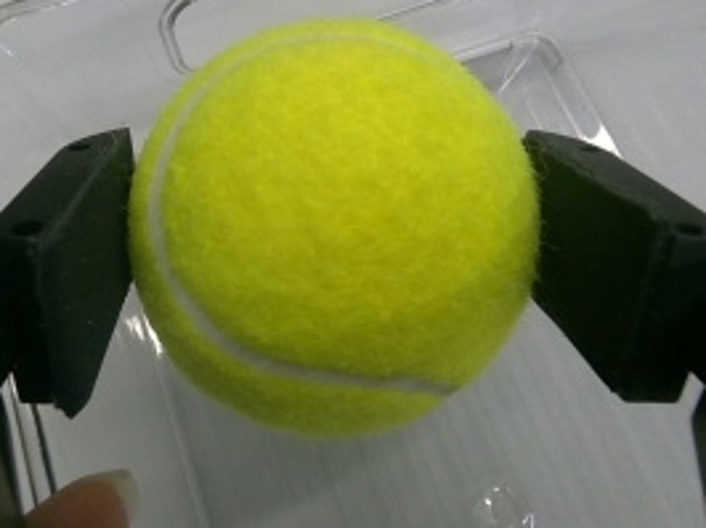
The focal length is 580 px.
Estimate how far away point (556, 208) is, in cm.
9.6
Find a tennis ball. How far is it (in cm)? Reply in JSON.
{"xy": [333, 208], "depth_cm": 8.3}
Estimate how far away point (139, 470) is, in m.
0.15
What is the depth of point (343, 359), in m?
0.09
